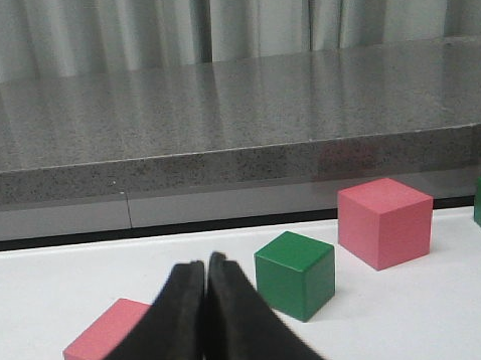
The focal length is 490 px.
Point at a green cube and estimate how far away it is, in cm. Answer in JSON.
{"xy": [295, 276], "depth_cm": 39.4}
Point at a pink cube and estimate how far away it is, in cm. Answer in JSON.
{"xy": [105, 339], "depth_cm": 32.3}
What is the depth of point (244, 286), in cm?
10.5
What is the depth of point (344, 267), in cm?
47.3
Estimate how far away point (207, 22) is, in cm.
112.6
